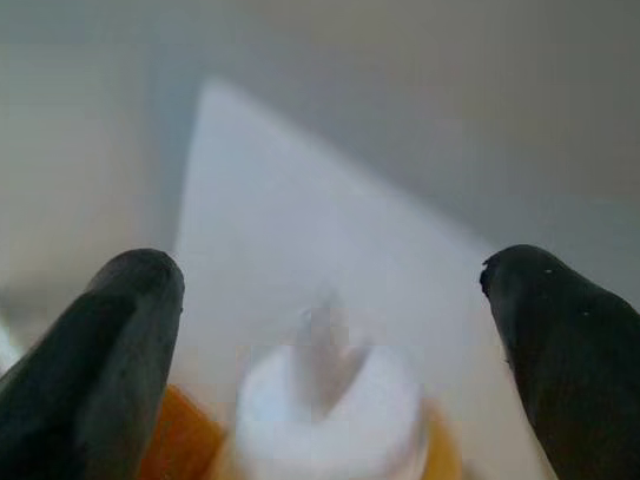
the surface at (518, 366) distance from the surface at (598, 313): 0.020 meters
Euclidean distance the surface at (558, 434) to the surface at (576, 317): 0.019 meters
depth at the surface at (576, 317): 0.073 meters
